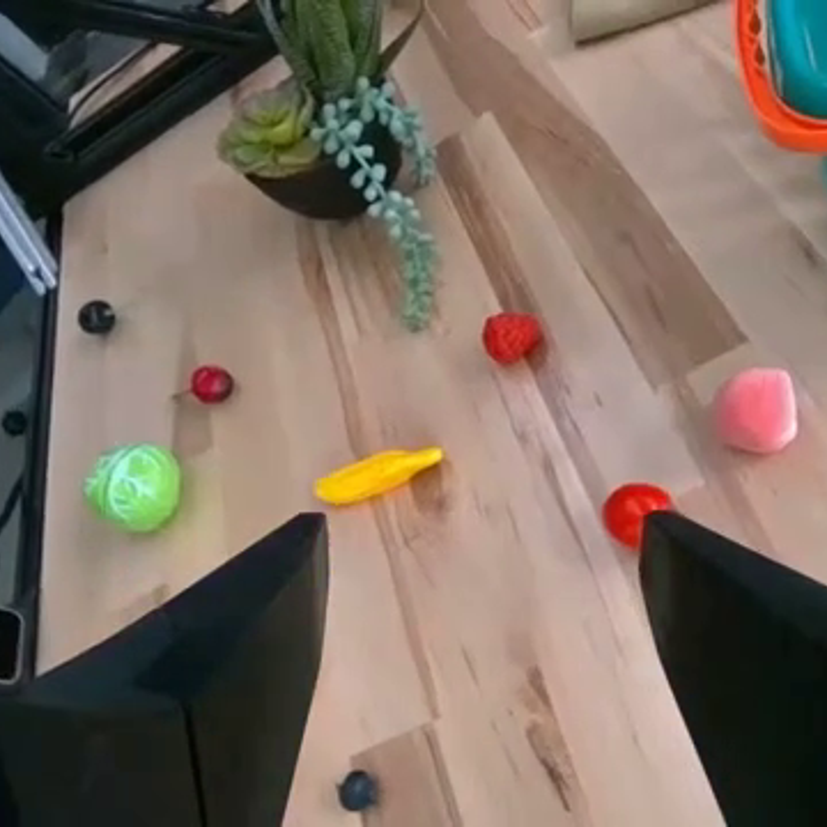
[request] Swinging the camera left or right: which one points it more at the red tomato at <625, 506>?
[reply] right
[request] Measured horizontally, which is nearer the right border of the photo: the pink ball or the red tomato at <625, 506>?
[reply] the pink ball
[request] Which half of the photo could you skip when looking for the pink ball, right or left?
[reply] left
